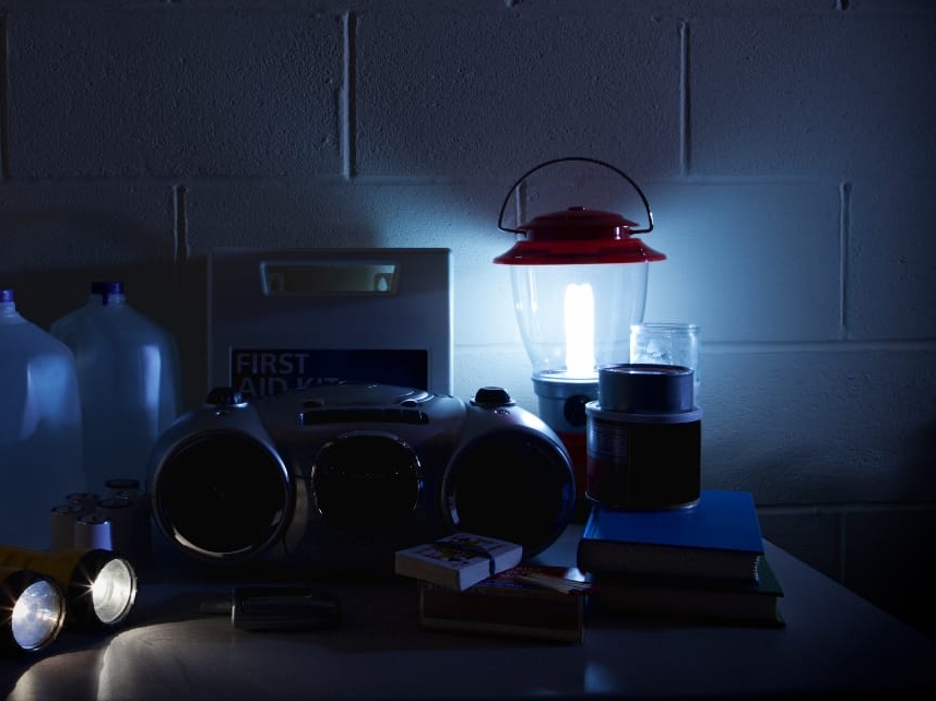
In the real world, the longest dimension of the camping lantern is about 0.37 m.
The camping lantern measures 0.14 m across.
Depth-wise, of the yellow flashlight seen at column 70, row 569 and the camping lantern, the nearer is the yellow flashlight.
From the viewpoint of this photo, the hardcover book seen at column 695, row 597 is 1.09 m away.
